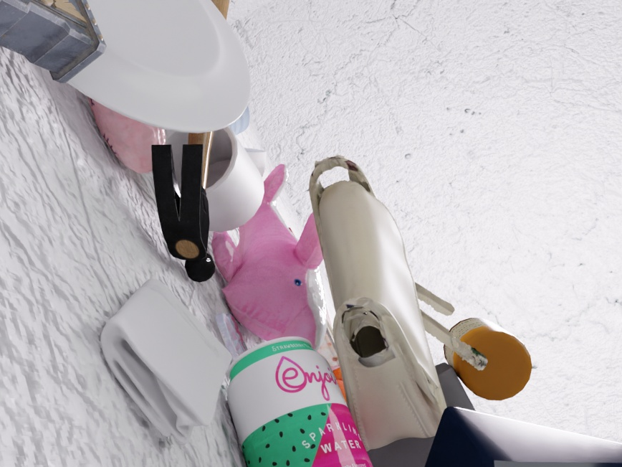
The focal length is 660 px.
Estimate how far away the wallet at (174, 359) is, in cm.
40.7
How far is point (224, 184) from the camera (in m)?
0.654
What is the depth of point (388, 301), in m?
0.521
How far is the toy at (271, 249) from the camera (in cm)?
75.5
